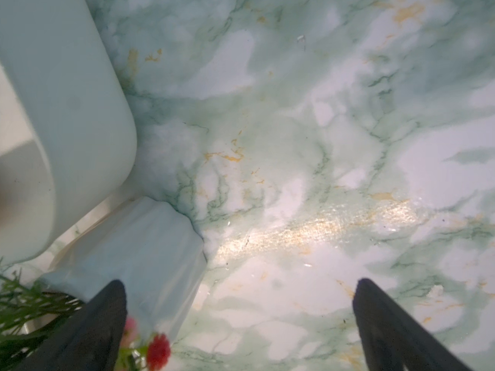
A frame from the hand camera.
**Question:** Along the approach direction, how far must the gripper still advance to reach the corner pot located at (x=138, y=242)? Tell me briefly.
**Answer:** Around 2.0 inches to go.

**Question:** Measure the sideways offset of the corner pot located at (x=138, y=242) from the jaws. Tell me briefly.
**Answer:** 2.3 inches left to line up with the corner pot located at (x=138, y=242).

